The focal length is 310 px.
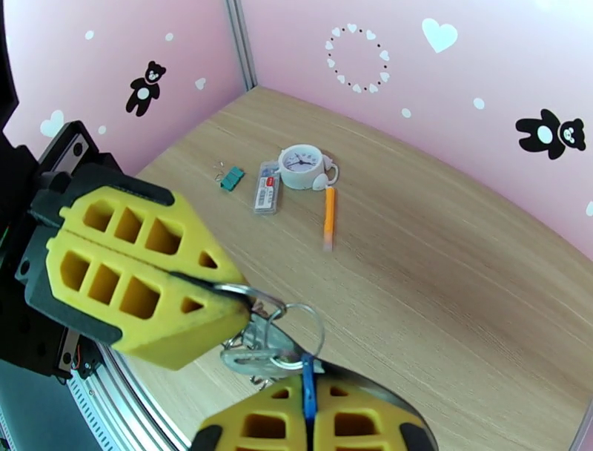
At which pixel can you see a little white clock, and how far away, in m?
(301, 164), 0.597 m

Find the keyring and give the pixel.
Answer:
(278, 326)

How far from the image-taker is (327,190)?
576 mm

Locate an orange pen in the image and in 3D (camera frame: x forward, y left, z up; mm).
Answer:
(329, 216), at (541, -37, 28)

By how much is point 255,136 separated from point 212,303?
68.9 cm

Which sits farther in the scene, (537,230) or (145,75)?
(145,75)

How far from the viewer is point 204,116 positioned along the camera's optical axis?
2.812 feet

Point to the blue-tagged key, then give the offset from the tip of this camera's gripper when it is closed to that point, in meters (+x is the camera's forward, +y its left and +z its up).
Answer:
(306, 386), offset (-0.013, 0.003, 0.008)

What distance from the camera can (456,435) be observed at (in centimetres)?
32.2

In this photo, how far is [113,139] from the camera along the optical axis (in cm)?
65.5

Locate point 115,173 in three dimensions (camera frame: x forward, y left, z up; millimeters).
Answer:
(84, 62, 19)

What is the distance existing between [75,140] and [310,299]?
1.354 ft

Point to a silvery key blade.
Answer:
[252, 361]

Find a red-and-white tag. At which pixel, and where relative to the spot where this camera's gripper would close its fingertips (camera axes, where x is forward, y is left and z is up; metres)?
(267, 188), offset (0.496, 0.079, 0.133)

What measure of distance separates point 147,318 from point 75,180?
5.1cm

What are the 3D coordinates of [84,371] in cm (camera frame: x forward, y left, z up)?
(40.4, 40.6, -25.1)

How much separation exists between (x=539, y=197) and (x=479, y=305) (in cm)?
26.9

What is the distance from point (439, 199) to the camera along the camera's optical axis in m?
0.55

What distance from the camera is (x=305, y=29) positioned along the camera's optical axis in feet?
2.04

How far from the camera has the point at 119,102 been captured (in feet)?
2.02

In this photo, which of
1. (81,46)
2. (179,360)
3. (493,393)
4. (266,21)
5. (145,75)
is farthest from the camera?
(266,21)

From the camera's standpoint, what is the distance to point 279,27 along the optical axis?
26.28 inches

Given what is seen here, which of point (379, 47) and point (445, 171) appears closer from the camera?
point (379, 47)
